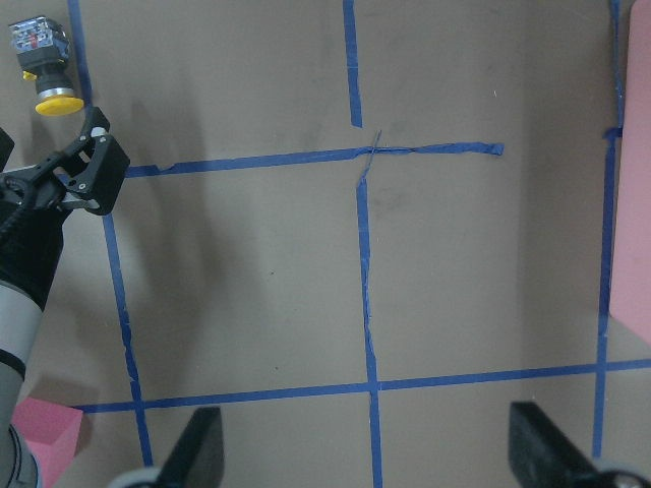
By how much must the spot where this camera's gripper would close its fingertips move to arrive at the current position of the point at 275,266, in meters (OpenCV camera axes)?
(-0.063, -0.037, 0.302)

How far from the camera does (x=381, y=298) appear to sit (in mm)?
470

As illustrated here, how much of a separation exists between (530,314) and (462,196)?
141 millimetres

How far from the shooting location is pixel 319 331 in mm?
476

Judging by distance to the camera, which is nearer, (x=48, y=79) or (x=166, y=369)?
(x=48, y=79)

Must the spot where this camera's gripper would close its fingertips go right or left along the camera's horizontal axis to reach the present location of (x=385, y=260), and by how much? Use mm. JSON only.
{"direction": "right", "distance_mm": 45}

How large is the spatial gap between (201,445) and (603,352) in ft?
1.592

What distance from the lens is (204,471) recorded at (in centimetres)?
12.5

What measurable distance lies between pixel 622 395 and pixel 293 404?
34.6 cm

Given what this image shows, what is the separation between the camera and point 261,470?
0.507 metres

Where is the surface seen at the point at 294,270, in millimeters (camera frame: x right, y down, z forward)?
(-32, 25, 463)

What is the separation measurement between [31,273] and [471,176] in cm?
37.0

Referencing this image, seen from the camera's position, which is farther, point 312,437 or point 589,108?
point 312,437

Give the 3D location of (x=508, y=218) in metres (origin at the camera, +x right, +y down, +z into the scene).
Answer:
(0.175, -0.027, 0.456)

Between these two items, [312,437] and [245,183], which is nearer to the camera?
[245,183]

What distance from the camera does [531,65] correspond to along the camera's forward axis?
1.404ft

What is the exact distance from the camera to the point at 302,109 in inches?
17.04

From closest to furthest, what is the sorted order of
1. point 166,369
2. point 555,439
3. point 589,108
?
point 555,439 < point 589,108 < point 166,369

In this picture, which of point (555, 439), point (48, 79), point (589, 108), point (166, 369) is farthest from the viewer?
point (166, 369)

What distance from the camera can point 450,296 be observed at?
47.1 cm

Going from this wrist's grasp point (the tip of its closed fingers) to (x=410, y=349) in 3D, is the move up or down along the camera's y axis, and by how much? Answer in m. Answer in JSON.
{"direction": "down", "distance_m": 0.048}

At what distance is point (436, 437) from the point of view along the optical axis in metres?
0.502

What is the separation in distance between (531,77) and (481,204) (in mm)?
123

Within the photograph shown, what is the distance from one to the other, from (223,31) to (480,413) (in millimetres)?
453

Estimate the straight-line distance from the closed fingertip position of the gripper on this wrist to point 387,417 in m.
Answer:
0.361

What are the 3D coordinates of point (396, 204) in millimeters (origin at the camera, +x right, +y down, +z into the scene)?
(67, -39, 452)

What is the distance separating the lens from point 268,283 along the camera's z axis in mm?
465
